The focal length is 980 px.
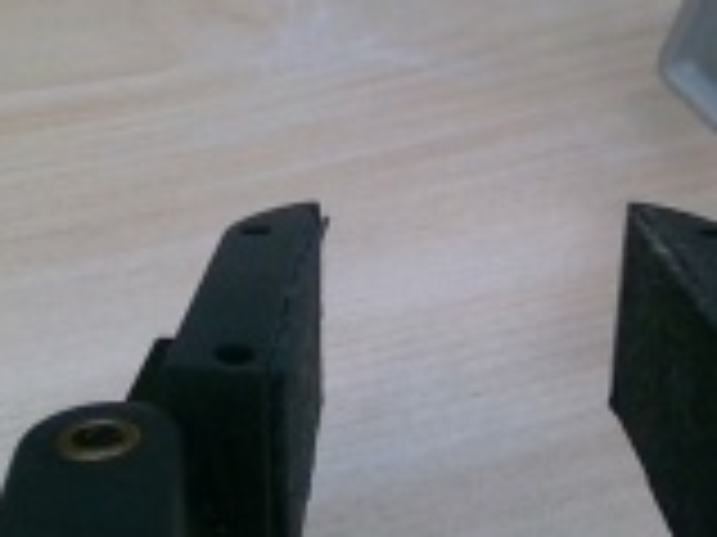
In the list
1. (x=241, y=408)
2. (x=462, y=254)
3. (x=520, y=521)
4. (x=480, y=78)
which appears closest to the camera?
(x=241, y=408)

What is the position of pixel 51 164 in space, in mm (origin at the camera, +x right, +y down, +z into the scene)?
(-54, -18, 176)

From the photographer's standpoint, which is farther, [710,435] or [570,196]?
[570,196]

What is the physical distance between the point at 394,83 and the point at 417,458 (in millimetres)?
80

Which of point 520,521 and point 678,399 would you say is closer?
point 678,399

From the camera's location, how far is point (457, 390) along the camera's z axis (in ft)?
0.507

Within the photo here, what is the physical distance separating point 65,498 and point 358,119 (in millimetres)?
130

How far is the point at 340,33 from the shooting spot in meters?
0.202

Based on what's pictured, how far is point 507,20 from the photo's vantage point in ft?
0.684

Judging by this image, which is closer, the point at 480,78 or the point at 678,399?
the point at 678,399

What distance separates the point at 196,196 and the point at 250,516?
10.1 centimetres

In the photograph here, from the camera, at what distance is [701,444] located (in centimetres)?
8.5

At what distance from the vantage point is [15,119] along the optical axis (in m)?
0.181

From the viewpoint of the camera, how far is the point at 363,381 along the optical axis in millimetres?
154

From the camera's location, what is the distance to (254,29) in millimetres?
200

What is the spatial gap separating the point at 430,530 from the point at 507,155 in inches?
3.00

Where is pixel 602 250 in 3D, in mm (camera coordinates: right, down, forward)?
(44, -3, 173)

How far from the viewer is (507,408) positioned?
15.3 centimetres

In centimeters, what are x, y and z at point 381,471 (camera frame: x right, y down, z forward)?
(0.4, 3.0, 14.5)

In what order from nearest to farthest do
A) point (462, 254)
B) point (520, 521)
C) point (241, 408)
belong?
point (241, 408), point (520, 521), point (462, 254)

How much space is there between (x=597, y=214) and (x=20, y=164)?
104 millimetres

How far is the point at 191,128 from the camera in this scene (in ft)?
0.600
